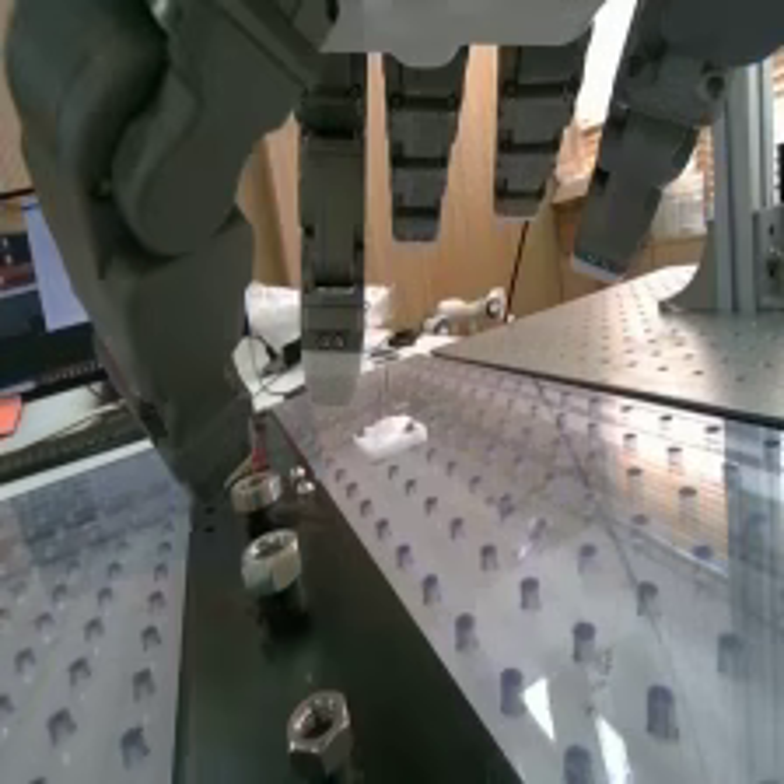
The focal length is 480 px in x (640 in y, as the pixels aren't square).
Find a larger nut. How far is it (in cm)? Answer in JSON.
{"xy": [320, 729], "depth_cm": 10.1}
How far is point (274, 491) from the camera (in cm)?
22.2
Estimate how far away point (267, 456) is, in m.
0.32
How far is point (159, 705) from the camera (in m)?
0.15
